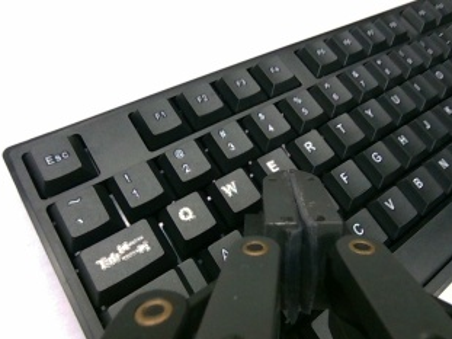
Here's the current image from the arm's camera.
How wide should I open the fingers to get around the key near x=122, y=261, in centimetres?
Just about 1.8 centimetres.
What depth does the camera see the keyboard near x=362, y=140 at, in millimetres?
Close to 137 millimetres.
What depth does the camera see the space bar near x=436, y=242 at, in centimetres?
About 12.4 centimetres.
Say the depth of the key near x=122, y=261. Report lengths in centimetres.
About 9.7 centimetres from the camera.
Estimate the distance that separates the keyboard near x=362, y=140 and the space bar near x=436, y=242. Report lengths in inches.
Approximately 2.0 inches.
